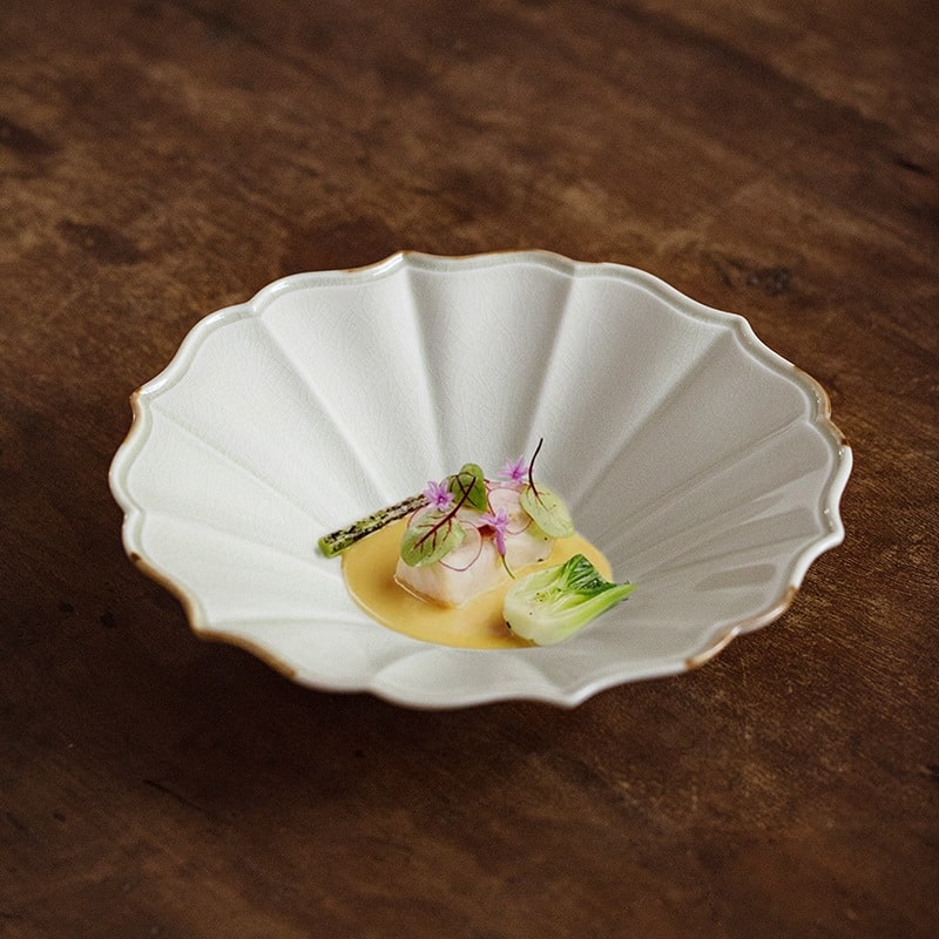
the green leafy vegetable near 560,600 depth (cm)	62.7
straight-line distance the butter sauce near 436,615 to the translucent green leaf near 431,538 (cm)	2.3
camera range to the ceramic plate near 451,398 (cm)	72.2
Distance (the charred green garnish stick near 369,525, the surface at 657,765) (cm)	12.8
